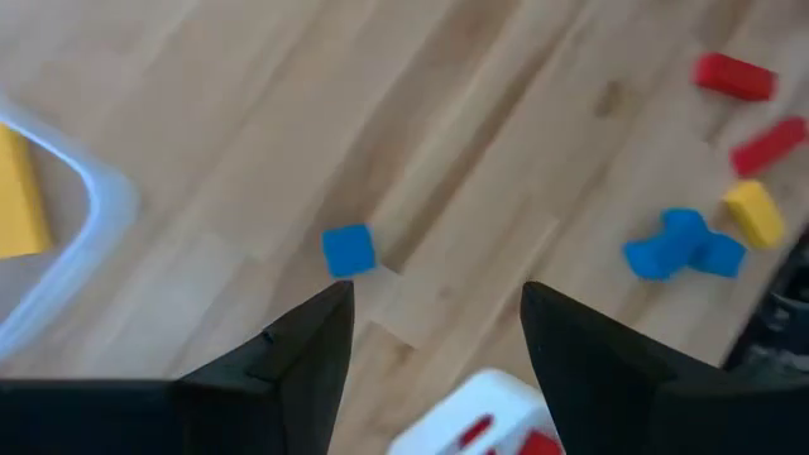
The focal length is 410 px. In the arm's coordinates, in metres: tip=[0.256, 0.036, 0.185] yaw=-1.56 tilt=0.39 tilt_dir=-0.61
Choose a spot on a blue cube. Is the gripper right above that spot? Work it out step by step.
Blue cube: pixel (348, 248)
Where the gripper would land: (363, 250)
Error right in the picture ≈ -0.010 m
Error up in the picture ≈ 0.002 m
Picture right, in the arm's axes = (cos(yaw), sin(yaw)) = (cos(-1.56), sin(-1.56)) = (0.011, -1.000)
Picture up, in the arm's axes = (-sin(yaw), cos(yaw)) = (1.000, 0.011)
Move = error right × picture right + error up × picture up = -0.010 × (0.011, -1.000) + 0.002 × (1.000, 0.011) = (0.002, 0.010) m
Goal = tip + move = (0.256, 0.036) + (0.002, 0.010) = (0.258, 0.046) m
Distance to move = √(0.002² + 0.010²) = 0.010 m
Lined up (within 0.02 m)? 0.010 < 0.02, so yes
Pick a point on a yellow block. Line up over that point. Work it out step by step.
Yellow block: pixel (19, 207)
Where the gripper would land: (363, 250)
Error right in the picture ≈ -0.203 m
Error up in the picture ≈ 0.030 m
Picture right, in the arm's axes = (cos(yaw), sin(yaw)) = (cos(-1.56), sin(-1.56)) = (0.011, -1.000)
Picture up, in the arm's axes = (-sin(yaw), cos(yaw)) = (1.000, 0.011)
Move = error right × picture right + error up × picture up = -0.203 × (0.011, -1.000) + 0.030 × (1.000, 0.011) = (0.028, 0.203) m
Goal = tip + move = (0.256, 0.036) + (0.028, 0.203) = (0.284, 0.239) m
Distance to move = √(0.028² + 0.203²) = 0.205 m
Lined up before the move (within 0.02 m)? 0.205 ≥ 0.02, so no
